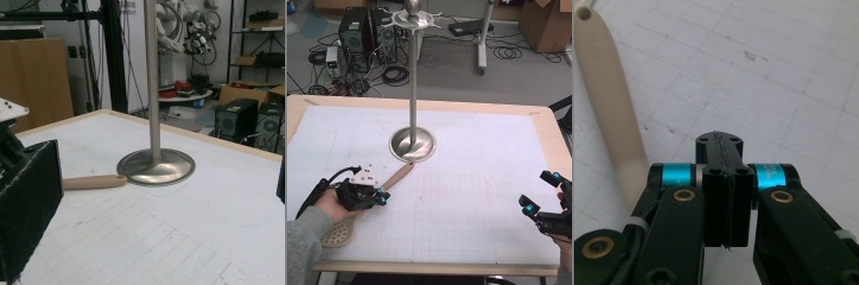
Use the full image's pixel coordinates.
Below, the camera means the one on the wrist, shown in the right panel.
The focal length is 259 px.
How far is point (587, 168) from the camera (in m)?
0.132
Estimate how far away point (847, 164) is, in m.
0.134
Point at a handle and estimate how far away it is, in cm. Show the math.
Location: (609, 101)
Edges: (594, 113), (632, 101)
Apparent size = sqrt((632 - 594)**2 + (113 - 101)**2) = 40 px
True size ~ 2.0 cm
Distance = focal length * true size / apparent size = 259 * 2.0 / 40 = 12.9 cm
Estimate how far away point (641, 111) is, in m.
0.147
